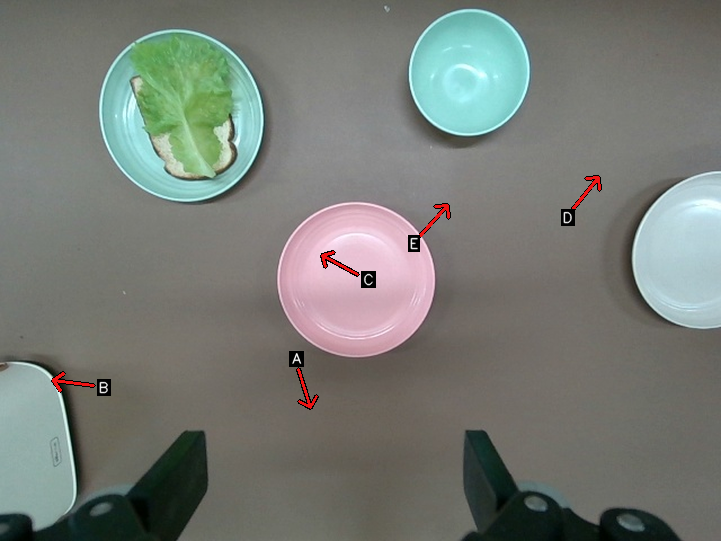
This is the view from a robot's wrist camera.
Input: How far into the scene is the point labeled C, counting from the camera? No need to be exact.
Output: 569 millimetres
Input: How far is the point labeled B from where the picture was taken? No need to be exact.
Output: 590 millimetres
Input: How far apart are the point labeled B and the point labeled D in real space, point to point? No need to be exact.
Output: 769 millimetres
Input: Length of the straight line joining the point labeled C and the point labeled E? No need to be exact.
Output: 173 millimetres
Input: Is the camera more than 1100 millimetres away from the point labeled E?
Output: no
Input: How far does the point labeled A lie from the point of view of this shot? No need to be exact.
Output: 602 millimetres
